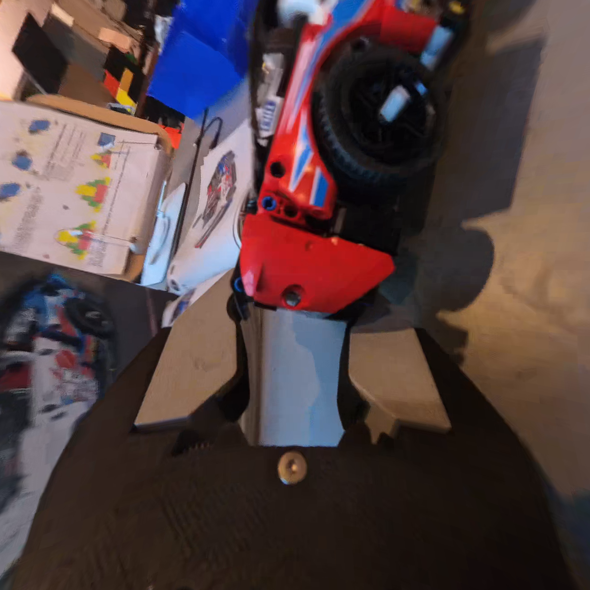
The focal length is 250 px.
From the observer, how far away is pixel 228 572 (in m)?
0.038

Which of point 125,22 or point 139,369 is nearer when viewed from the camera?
point 139,369

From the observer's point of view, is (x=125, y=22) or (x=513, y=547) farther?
(x=125, y=22)

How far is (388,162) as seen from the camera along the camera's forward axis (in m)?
0.081

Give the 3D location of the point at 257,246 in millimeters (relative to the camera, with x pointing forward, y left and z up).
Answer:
(78, 12, 15)

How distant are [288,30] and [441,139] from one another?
0.068 meters

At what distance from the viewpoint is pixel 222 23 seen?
0.550 meters

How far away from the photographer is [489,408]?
65 millimetres

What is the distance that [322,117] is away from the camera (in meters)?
0.077

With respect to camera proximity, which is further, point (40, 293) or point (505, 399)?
point (40, 293)

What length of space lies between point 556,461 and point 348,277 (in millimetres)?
105

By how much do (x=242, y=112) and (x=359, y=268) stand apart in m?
0.448

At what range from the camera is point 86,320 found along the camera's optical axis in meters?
0.303

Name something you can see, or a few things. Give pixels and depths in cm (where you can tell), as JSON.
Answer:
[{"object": "open instruction booklet", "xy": [220, 191]}, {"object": "wooden table", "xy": [526, 303], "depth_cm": 10.8}, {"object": "red panel", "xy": [312, 271], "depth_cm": 8.0}, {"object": "blue bin", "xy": [198, 64], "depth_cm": 42.3}, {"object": "lego car", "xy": [303, 159], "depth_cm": 7.9}]

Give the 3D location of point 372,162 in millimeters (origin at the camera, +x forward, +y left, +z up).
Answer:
(78, -24, 42)

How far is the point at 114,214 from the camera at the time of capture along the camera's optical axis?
0.412 metres

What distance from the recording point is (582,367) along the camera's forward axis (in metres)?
0.093

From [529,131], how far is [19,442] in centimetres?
48.8
